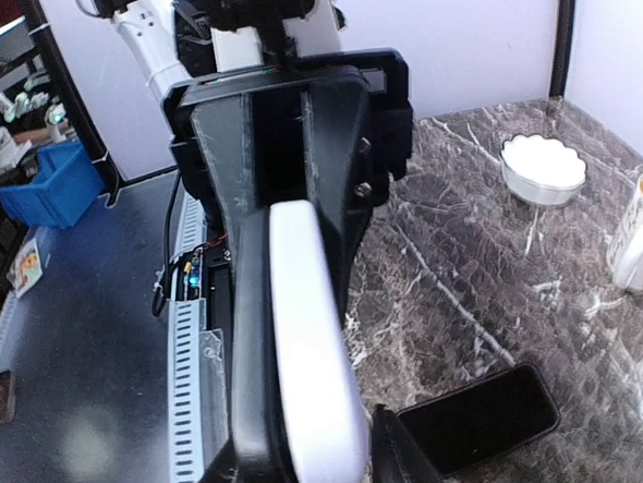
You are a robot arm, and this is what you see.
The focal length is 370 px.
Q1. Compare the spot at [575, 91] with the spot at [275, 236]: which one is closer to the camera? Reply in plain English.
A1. It looks like the spot at [275, 236] is nearer.

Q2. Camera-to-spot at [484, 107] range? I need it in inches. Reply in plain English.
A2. I'd say 27.0 inches.

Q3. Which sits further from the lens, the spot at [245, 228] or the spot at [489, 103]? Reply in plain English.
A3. The spot at [489, 103] is the more distant one.

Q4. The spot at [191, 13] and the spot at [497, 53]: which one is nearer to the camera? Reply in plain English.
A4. Should be the spot at [191, 13].

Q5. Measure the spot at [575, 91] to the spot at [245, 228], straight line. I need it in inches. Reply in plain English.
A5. My estimate is 35.7 inches.

